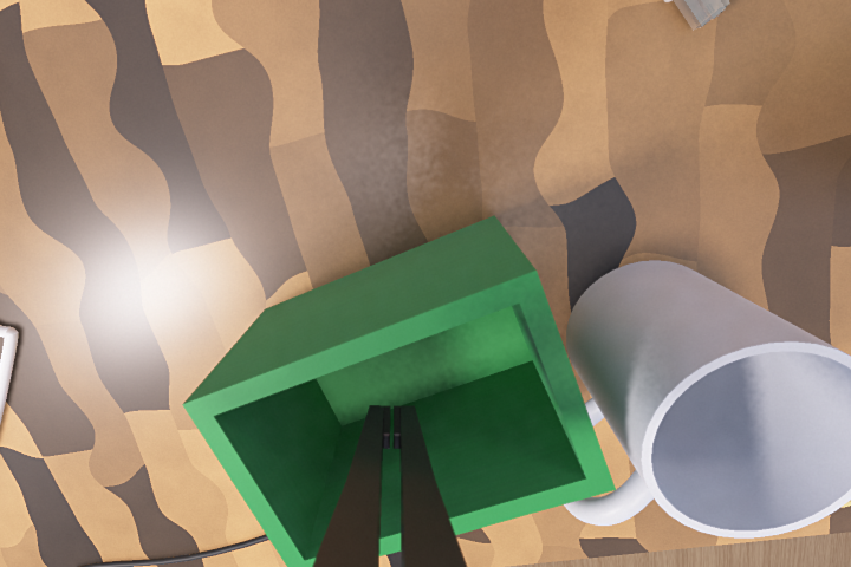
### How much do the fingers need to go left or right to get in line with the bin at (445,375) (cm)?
2.6 cm to the right

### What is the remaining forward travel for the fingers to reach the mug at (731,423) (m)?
0.032 m

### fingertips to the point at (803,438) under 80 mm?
no

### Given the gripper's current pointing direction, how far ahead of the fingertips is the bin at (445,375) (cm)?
7.5 cm

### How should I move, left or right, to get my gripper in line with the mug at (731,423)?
right

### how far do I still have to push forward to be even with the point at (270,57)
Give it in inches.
3.3 in

